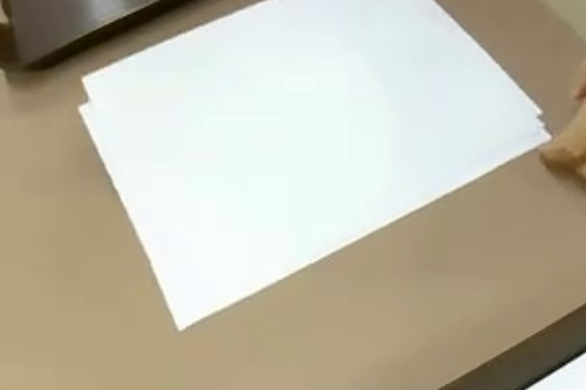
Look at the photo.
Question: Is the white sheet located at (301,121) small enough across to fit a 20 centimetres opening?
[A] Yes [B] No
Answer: [B]

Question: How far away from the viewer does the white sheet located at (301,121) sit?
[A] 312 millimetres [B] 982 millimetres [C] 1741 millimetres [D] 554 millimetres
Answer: [D]

